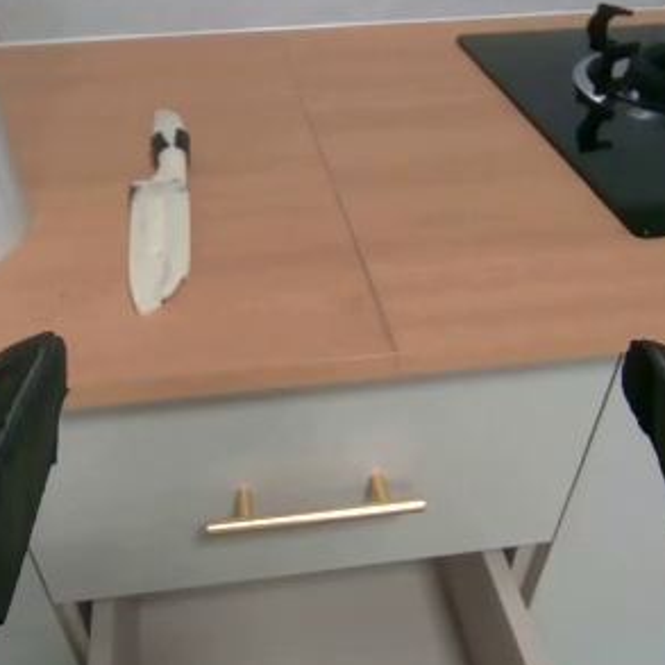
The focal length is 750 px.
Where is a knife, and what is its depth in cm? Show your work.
Position in the image: (160, 194)
Opposite edges: (130, 212), (189, 212)
Apparent size = 189 - 130 = 59 px
True size ≈ 3.5 cm
Distance = focal length · true size / apparent size = 750 · 3.5 / 59 = 44.5 cm
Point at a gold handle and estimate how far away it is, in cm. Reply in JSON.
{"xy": [382, 504], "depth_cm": 42.5}
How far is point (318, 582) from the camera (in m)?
0.637
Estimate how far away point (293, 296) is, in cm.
39.2
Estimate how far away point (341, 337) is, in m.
0.367
